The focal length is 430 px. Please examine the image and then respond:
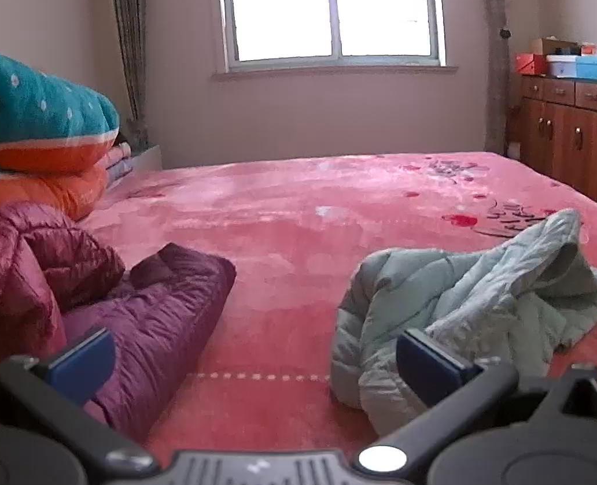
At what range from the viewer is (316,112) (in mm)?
2374

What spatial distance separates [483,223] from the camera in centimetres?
85.6

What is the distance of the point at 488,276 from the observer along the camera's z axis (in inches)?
17.71

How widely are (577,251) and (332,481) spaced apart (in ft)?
1.597

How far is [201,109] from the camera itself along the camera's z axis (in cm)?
235.2

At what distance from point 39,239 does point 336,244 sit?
52.3cm

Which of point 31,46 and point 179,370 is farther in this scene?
point 31,46

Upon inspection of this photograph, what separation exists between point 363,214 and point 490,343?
0.623m

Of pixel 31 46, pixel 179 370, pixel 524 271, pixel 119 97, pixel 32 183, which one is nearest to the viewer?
pixel 524 271

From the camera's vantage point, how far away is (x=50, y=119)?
76.6 cm

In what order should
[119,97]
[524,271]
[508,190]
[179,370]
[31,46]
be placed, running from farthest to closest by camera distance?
[119,97], [31,46], [508,190], [179,370], [524,271]

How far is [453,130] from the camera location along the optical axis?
2397mm

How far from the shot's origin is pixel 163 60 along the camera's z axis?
224.5 centimetres

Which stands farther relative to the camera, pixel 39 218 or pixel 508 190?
pixel 508 190

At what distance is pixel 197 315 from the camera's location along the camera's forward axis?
516mm

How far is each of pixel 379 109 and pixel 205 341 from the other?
212.0 cm

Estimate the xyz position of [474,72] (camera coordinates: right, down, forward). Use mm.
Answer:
(1065, -993, 2274)

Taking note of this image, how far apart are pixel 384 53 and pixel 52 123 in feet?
6.762

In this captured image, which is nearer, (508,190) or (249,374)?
(249,374)

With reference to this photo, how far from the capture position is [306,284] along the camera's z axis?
68.8 cm

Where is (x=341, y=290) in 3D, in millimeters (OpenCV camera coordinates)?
(67, 74, 661)

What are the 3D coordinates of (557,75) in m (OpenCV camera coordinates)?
(1.291, -0.797, 1.722)

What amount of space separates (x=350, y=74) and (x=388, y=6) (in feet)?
1.671
